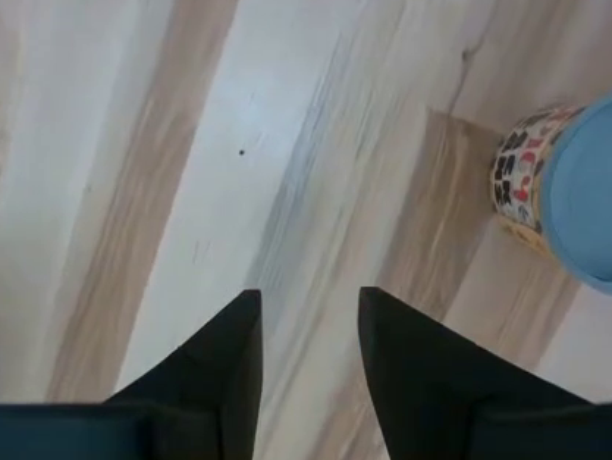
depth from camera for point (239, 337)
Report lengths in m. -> 0.078
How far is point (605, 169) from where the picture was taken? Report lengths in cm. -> 14.7
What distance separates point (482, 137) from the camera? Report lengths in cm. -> 20.1
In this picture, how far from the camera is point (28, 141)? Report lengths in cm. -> 21.9
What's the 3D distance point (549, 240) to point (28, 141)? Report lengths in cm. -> 22.4
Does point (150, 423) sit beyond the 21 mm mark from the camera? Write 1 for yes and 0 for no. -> 1
